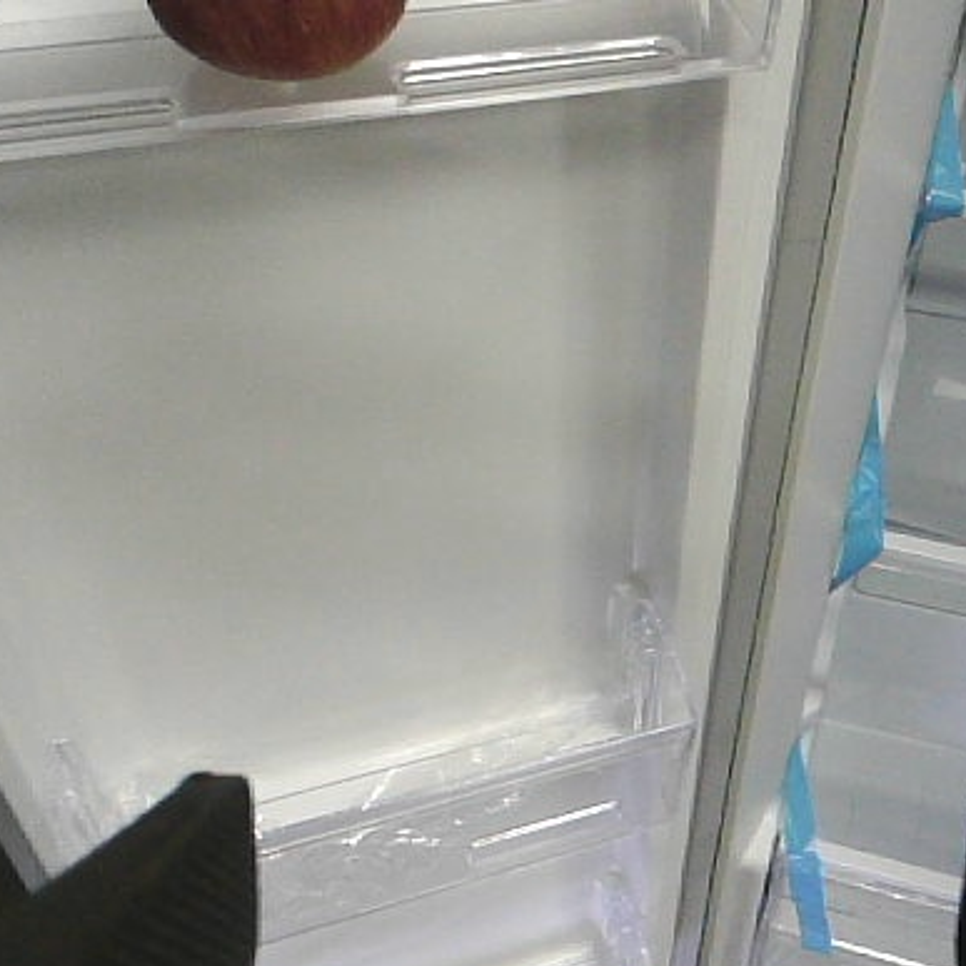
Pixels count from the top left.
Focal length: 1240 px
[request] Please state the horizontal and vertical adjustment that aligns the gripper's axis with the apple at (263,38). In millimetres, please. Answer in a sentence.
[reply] Aligning the claw with the apple at (263,38) in the tool frame takes 83 millimetres to the left and 80 millimetres up.
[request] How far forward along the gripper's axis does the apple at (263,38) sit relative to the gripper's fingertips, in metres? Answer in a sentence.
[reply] Moving straight along its axis, the tool tip reaches the level of the apple at (263,38) after 0.221 metres.
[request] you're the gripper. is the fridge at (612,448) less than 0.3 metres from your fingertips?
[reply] no
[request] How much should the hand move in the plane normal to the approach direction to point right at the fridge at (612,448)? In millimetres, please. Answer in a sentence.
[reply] The alignment correction needed for the fridge at (612,448) in the gripper's frame is 1 millimetre to the right and 78 millimetres down.
